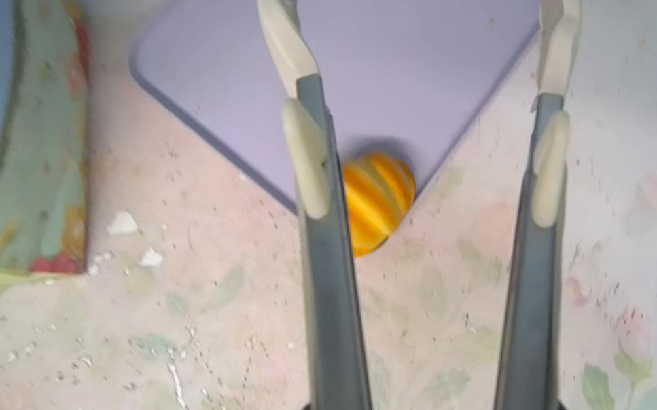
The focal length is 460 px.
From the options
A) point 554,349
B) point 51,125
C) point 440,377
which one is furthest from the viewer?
point 440,377

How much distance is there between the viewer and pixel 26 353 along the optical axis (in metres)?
0.408

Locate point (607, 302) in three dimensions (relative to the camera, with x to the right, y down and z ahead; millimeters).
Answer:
(258, 86, 390)

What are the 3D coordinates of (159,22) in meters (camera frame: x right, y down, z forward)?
(-0.140, -0.149, 0.424)

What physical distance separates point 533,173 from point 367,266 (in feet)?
1.053

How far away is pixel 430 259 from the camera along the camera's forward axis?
398 mm

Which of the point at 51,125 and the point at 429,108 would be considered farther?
the point at 429,108

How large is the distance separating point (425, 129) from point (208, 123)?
187mm

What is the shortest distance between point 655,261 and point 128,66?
0.498m

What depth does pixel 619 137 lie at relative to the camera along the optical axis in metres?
0.404

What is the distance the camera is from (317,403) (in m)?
0.079

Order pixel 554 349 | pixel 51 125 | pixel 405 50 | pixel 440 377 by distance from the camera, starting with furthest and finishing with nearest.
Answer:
pixel 405 50
pixel 440 377
pixel 51 125
pixel 554 349

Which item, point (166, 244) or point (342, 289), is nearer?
point (342, 289)

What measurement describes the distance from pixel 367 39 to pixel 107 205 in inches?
9.89

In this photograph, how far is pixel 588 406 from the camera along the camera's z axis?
0.382 m

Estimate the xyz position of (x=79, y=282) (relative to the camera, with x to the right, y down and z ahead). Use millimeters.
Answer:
(-185, 54, 412)

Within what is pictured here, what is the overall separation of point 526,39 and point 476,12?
5.5cm

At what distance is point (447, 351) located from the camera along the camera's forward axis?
1.281ft

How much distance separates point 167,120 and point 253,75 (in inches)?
3.08

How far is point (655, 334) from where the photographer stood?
0.386 m

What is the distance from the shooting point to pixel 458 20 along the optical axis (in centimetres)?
41.7

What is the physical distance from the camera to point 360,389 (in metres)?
0.079

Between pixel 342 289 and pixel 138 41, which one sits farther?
pixel 138 41
